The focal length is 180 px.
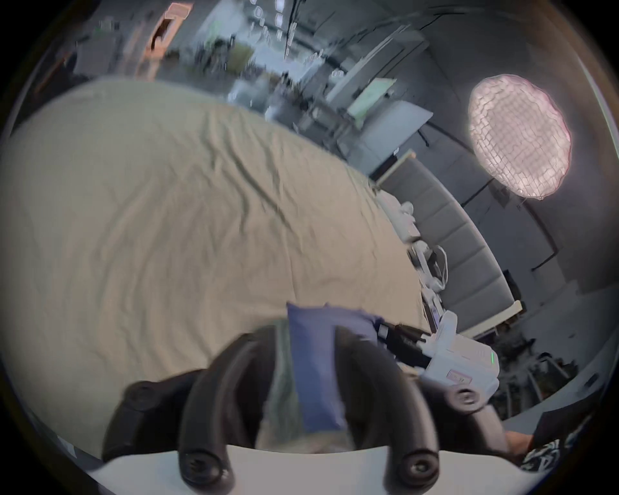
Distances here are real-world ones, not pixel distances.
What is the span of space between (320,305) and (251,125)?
0.649m

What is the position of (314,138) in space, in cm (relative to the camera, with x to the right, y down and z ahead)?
(10.7, -226.1, 333.0)

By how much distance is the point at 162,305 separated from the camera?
0.143m

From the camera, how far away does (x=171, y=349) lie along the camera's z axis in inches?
4.93

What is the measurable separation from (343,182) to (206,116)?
1.930ft

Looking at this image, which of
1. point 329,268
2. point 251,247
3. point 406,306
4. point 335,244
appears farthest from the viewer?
point 406,306

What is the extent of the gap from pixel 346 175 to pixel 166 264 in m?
0.862

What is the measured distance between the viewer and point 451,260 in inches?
29.43

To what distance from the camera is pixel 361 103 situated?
10.509ft

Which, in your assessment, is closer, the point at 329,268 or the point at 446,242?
the point at 329,268

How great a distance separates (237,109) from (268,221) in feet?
2.169

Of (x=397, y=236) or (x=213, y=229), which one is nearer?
(x=213, y=229)

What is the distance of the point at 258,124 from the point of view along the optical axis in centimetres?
60.2

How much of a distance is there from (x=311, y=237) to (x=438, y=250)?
27.90 inches

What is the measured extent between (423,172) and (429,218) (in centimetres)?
32.6

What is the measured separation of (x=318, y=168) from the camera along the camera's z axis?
668 millimetres

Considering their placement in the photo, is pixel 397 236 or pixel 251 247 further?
pixel 397 236

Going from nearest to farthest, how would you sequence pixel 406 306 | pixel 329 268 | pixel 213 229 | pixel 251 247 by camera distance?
pixel 213 229
pixel 251 247
pixel 329 268
pixel 406 306

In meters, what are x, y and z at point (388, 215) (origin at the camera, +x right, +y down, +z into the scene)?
(0.393, -0.165, 0.845)

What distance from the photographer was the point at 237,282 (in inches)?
8.58

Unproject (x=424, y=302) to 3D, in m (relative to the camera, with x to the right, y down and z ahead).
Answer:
(0.426, 0.202, 0.577)

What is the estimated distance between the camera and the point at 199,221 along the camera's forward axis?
0.228 m

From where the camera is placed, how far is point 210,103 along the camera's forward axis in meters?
0.491
